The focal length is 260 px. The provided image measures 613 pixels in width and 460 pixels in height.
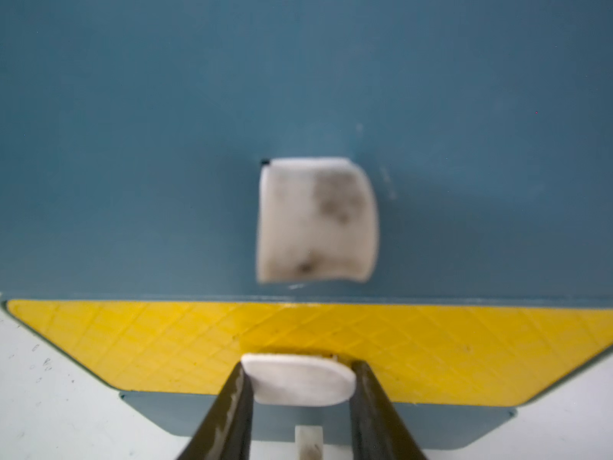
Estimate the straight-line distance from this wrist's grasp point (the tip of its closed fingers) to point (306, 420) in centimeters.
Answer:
4.8

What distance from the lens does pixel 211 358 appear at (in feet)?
0.298

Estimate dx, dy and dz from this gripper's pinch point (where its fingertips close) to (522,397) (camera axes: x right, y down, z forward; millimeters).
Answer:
(85, 9, 7)

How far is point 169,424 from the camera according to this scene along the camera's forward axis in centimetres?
14.4

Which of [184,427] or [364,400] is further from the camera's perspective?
[184,427]

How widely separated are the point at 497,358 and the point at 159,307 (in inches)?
4.12

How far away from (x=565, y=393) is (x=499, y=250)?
0.216 meters

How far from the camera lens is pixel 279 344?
0.275 ft

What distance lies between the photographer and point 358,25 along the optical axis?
38 millimetres

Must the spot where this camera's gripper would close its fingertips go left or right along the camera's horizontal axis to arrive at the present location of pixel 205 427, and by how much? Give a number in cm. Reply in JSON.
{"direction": "left", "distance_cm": 2.3}

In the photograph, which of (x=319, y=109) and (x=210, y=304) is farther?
(x=210, y=304)

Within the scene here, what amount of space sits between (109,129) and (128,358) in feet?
0.273

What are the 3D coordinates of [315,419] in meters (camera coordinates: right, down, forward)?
(0.004, 0.085, 0.125)

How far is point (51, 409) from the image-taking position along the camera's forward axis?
0.589ft

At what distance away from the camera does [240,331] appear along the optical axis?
0.079 m

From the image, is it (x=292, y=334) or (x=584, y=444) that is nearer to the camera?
(x=292, y=334)

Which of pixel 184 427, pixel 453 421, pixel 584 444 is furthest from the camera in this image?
pixel 584 444

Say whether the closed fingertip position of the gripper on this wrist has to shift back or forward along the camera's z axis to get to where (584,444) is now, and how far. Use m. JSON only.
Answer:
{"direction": "forward", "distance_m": 0.073}

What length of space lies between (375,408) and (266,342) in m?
0.036

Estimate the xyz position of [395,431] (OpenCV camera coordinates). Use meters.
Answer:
(0.022, 0.046, 0.065)

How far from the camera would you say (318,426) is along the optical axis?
12.9 cm

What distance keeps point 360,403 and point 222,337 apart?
4.8 cm

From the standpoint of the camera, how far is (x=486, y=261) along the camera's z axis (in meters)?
0.059

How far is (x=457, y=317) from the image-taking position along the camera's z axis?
7.1 cm

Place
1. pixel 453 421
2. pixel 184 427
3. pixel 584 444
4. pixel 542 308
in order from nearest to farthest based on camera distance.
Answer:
pixel 542 308 < pixel 453 421 < pixel 184 427 < pixel 584 444

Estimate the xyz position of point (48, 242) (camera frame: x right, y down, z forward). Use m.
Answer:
(-0.061, 0.003, 0.058)
